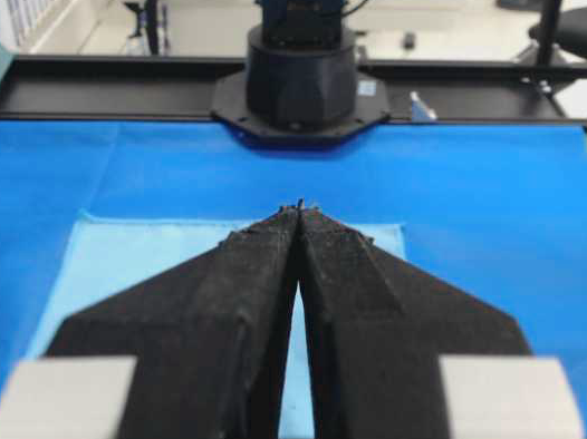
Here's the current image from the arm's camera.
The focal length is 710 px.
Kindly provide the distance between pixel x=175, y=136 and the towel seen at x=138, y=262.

24.4 cm

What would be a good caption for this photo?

A robot gripper above a light blue cloth on a blue-covered table.

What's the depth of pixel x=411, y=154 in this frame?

75.9 cm

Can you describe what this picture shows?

Dark gripper fingers reach over a table covered in bright blue cloth with a light blue cloth lying on it, and a black robot base is mounted on a dark rail behind.

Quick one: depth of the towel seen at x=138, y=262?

58.5 cm

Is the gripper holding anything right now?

No, its dark fingers appear closed with nothing visible between them.

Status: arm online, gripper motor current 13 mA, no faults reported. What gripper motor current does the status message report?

13 mA

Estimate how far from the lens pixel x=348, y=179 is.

71.3 cm

